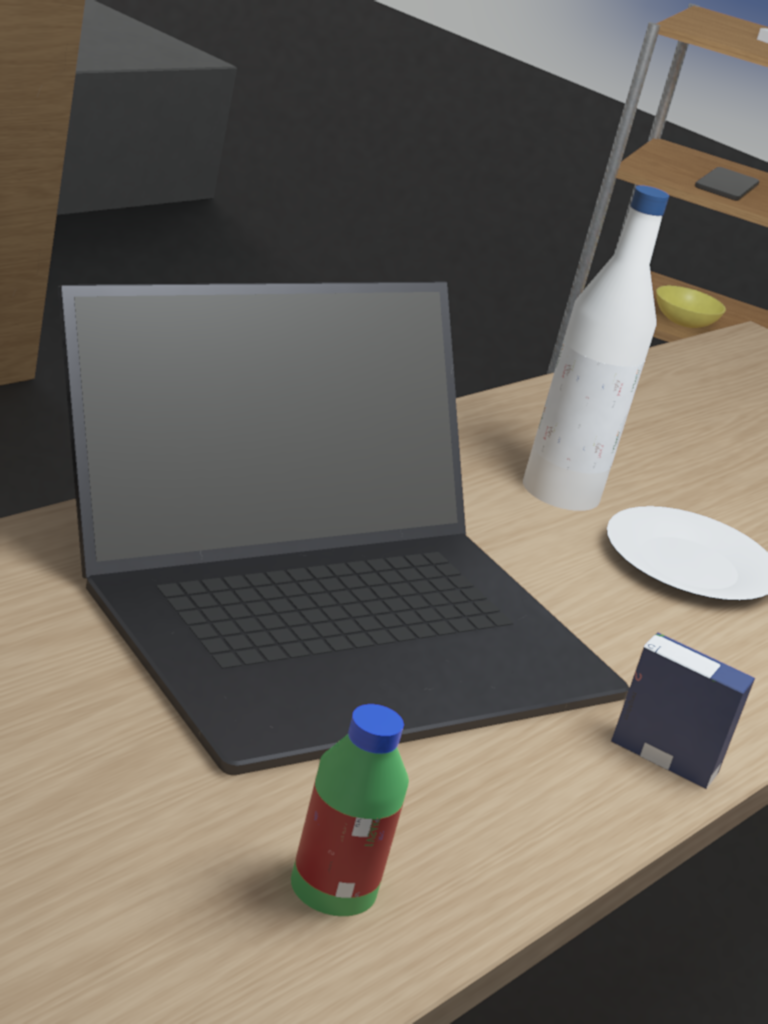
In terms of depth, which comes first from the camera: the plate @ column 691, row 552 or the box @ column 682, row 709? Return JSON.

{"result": "box"}

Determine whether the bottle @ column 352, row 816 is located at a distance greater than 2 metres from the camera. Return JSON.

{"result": false}

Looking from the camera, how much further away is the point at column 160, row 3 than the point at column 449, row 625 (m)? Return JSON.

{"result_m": 4.75}

